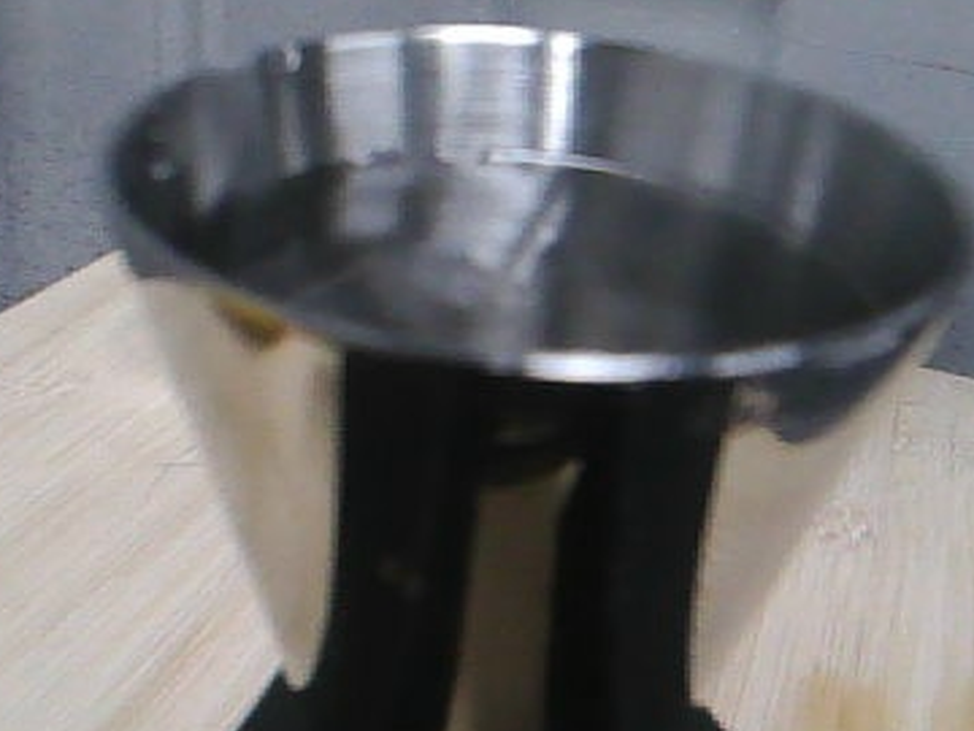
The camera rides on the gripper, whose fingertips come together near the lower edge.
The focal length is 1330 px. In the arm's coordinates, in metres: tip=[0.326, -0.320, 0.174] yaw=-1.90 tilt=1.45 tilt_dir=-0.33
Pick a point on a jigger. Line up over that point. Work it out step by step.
Jigger: at (537, 315)
Where the gripper would land: (475, 721)
Offset right in the image ≈ 0.002 m
Offset up in the image ≈ 0.006 m
Image right, in the arm's axes = (cos(yaw), sin(yaw)) = (cos(-1.90), sin(-1.90)) = (-0.323, -0.946)
Image up, in the arm's axes = (-sin(yaw), cos(yaw)) = (0.946, -0.323)
Move = offset right * image right + offset up * image up = 0.002 * (-0.323, -0.946) + 0.006 * (0.946, -0.323) = (0.005, -0.004) m
Target = tip + move = (0.326, -0.320) + (0.005, -0.004) = (0.331, -0.324) m
Distance to move = sqrt(0.005^2 + (-0.004)^2) = 0.006 m
Lined up already (within 0.02 m)? 0.006 < 0.02, so yes
